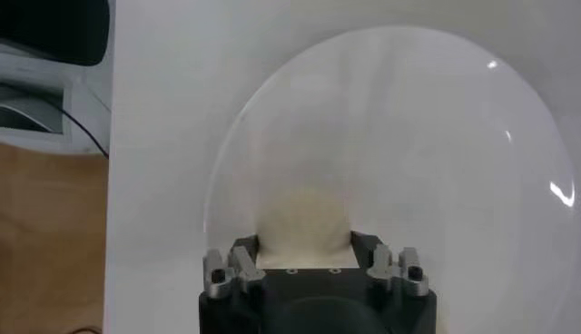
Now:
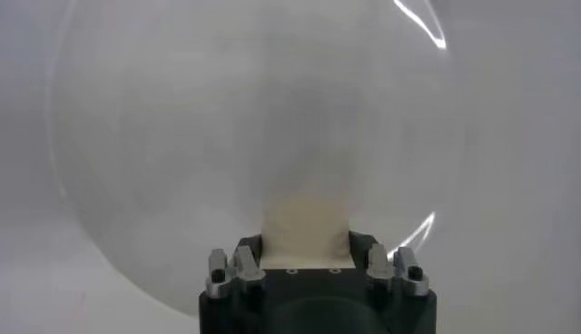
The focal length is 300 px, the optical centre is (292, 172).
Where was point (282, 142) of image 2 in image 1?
[394, 238]
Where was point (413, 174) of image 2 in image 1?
[519, 274]
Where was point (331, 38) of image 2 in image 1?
[447, 142]
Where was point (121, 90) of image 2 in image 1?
[259, 189]
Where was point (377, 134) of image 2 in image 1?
[484, 233]
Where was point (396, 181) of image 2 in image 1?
[501, 280]
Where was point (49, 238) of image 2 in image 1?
[185, 314]
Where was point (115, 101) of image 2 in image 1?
[254, 198]
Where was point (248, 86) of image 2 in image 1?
[367, 186]
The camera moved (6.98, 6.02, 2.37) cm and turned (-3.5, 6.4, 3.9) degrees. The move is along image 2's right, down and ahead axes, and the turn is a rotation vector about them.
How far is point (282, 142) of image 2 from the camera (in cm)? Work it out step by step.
In image 1: (394, 238)
Lens distortion: small
With the camera's turn undone = (394, 238) rotated by (3.5, -6.4, -3.9) degrees = (360, 212)
Shift in x = 360 - 282 = 78 px
Pixels from centre = 360 - 292 = 68 px
Depth = (focal length · move right - pixels from centre · move ahead) / shift = (300 · 6.98 - 68 · 2.37) / 78 = (2094 - 161.16) / 78 = 1932.84 / 78 = 24.8 cm
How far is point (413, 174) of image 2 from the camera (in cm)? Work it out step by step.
In image 1: (519, 274)
Lens distortion: small
With the camera's turn undone = (519, 274) rotated by (3.5, -6.4, -3.9) degrees = (472, 234)
Shift in y = 234 - 174 = 60 px
Pixels from centre = 234 - 172 = 62 px
Depth = (focal length · move down - pixels from centre · move ahead) / shift = (300 · 6.02 - 62 · 2.37) / 60 = (1806 - 146.94) / 60 = 1659.06 / 60 = 27.7 cm
